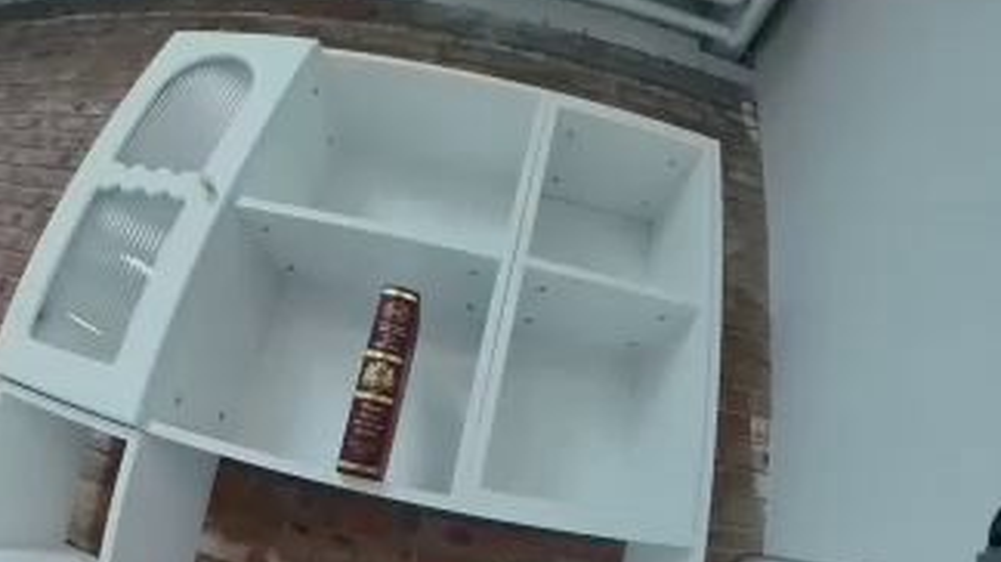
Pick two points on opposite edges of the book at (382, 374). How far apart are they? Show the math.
Physical size ≈ 21.7 cm
Endpoints: (359, 476), (402, 289)
Apparent size = √((402 − 359)² + (476 − 289)²) = 192 px
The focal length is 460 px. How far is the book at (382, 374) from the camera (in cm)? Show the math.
Depth = focal length × physical size / apparent size = 460 × 21.7 / 192 = 52.0 cm
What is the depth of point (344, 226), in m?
0.58
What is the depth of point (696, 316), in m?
0.64
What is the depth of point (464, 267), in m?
0.64
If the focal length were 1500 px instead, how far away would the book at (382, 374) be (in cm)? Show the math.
Depth = focal length × physical size / apparent size = 1500 × 21.7 / 192 = 169.5 cm
